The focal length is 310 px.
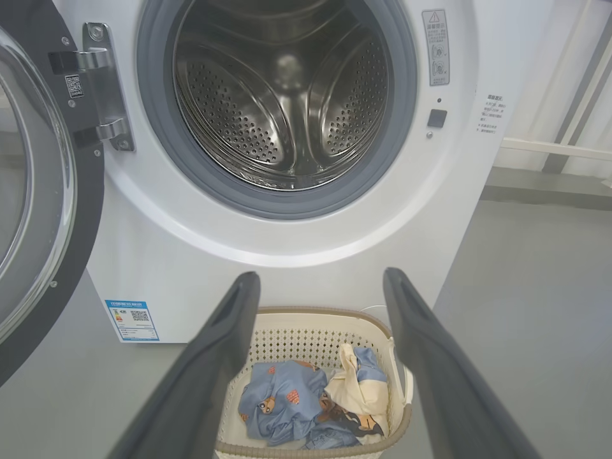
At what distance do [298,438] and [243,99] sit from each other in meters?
0.622

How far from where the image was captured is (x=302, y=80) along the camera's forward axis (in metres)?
0.651

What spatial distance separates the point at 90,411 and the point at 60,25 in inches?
20.81

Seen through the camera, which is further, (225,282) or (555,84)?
(555,84)

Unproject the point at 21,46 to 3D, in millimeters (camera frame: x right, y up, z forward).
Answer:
(-237, 153, 262)

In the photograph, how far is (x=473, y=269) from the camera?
866mm

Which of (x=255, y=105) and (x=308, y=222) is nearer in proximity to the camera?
(x=308, y=222)

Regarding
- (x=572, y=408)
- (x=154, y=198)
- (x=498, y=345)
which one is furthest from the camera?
(x=498, y=345)

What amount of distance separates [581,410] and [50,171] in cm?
87.4

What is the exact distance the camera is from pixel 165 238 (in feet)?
1.515

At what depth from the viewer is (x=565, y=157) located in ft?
4.403

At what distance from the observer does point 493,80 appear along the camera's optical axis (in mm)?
351

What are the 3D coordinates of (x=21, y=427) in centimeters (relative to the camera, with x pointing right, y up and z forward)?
(-42.2, -29.4, 47.5)

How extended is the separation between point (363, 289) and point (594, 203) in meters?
1.375

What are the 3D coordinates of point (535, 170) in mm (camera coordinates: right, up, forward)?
(1111, 284, 1417)

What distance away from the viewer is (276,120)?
2.275 ft

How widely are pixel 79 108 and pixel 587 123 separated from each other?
1.653 metres

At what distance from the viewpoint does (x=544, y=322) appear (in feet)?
2.321

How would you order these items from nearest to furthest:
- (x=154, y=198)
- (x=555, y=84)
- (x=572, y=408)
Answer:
(x=154, y=198) → (x=572, y=408) → (x=555, y=84)

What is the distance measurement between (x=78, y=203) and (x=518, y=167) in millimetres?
1671

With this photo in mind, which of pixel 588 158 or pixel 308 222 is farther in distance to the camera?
pixel 588 158

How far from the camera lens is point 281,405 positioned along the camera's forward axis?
1.466 ft

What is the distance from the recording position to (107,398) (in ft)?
1.710
